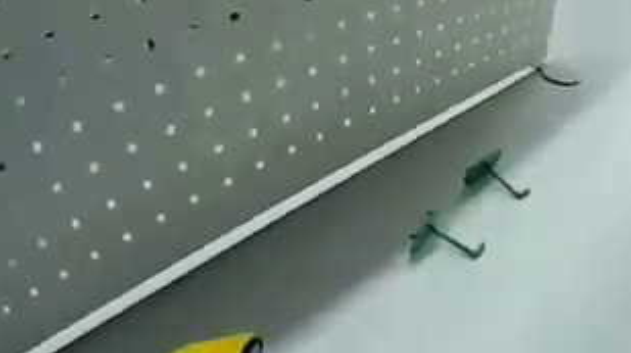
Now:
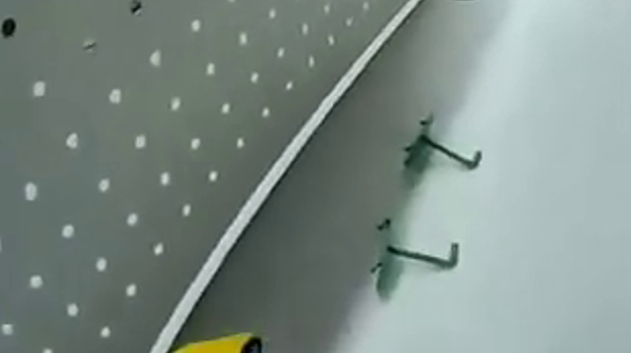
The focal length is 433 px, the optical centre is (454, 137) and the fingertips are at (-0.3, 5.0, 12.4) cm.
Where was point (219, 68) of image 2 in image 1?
[319, 73]
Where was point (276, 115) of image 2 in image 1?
[355, 129]
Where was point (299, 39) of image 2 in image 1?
[388, 77]
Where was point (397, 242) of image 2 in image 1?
[437, 226]
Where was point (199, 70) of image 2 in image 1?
[304, 69]
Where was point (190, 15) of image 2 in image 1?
[306, 28]
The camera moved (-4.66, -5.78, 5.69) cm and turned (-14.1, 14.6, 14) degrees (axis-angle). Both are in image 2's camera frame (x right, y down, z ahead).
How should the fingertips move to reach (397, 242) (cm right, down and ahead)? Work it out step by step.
In image 1: (437, 226)
Lens distortion: small
With the camera's turn undone = (437, 226) rotated by (14.1, -14.6, -14) degrees = (335, 135)
Disparity in y = 135 - 242 = -107 px
Pixels from centre = 135 - 137 = -2 px
Depth = (focal length * move down - pixels from centre * move ahead) / disparity = (433 * (-5.78) - (-2) * 5.69) / (-107) = (-2502.74 - (-11.38)) / (-107) = -2491.36 / (-107) = 23.3 cm
Right of the camera ~ -3.1 cm
Down from the camera ~ 5.8 cm
Offset = (right, down, depth) - fingertips = (-3.1, 5.8, 23.3) - (-0.3, 5.0, 12.4) = (-2.8, 0.8, 10.9) cm
Between the fingers? no
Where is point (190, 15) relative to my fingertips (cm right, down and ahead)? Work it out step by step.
In image 1: (306, 28)
Lens distortion: too large to triangulate
Depth ~ 15.9 cm
Right of the camera ~ -11.5 cm
Down from the camera ~ -5.3 cm
Offset = (right, down, depth) - fingertips = (-11.5, -5.3, 15.9) - (-0.3, 5.0, 12.4) = (-11.2, -10.3, 3.5) cm
Between the fingers? no
